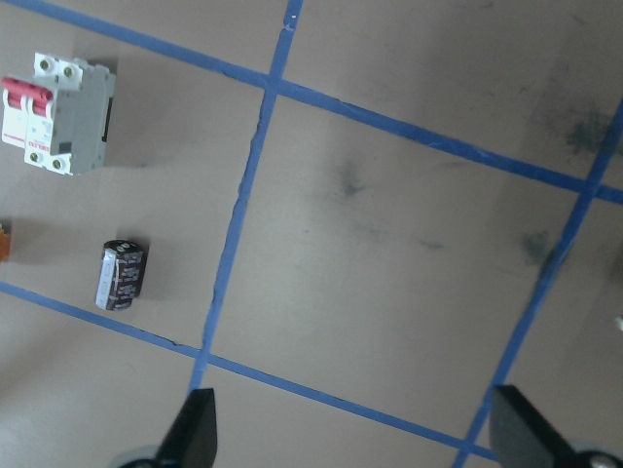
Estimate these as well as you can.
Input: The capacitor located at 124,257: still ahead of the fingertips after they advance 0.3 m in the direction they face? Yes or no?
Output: No
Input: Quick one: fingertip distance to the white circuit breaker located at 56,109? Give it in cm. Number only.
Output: 26.2
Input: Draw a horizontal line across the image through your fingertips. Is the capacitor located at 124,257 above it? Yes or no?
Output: Yes
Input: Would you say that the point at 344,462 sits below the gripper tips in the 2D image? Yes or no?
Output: Yes
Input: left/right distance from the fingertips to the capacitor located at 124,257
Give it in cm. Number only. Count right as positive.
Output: -16.2
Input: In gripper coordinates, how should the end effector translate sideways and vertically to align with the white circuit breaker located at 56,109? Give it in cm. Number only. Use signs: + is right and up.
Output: (-17.9, 12.5)
